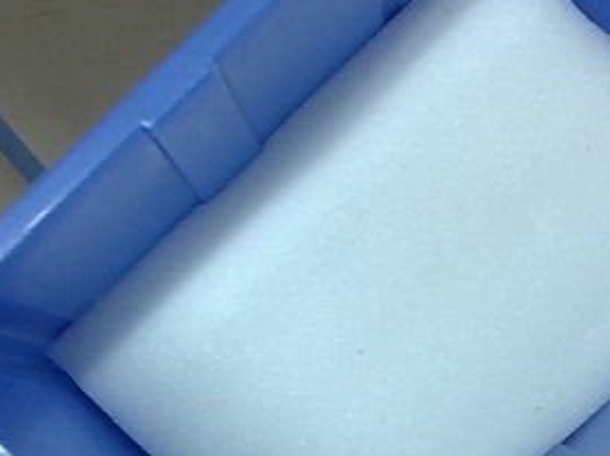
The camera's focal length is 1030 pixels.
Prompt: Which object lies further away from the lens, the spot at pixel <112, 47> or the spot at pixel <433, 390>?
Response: The spot at pixel <112, 47>

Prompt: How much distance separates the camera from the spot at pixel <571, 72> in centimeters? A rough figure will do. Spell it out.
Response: Forty-two centimetres

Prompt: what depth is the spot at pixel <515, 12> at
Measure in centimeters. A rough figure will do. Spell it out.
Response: Forty-two centimetres

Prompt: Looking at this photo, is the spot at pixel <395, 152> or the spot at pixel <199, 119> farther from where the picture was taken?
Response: The spot at pixel <395, 152>

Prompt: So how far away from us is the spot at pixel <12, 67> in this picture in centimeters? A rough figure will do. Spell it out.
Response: Forty-seven centimetres

